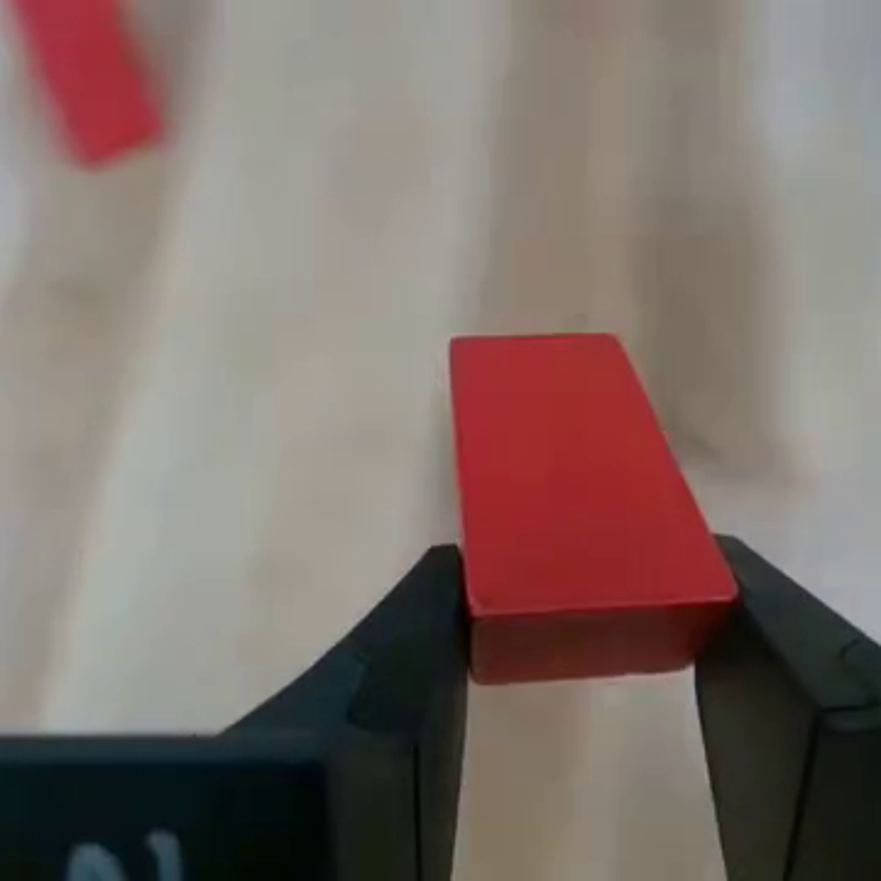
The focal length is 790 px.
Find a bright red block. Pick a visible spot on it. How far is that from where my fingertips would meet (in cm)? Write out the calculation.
Where the fingertips would meet: pixel (552, 578), depth ≈ 10.9 cm
Bright red block: pixel (81, 74), depth ≈ 23.8 cm
Forward = object depth - fingertip depth = 23.8 - 10.9 = 12.9 cm
Right of the fingertips ≈ -13.0 cm
Down from the fingertips ≈ -13.1 cm
Straight-line distance = √(forward² + right² + down²) = √(12.9² + (-13.0)² + (-13.1)²) = 22.5 cm
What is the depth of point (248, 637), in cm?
18.7
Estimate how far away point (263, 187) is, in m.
0.233
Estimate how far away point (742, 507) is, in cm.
18.4
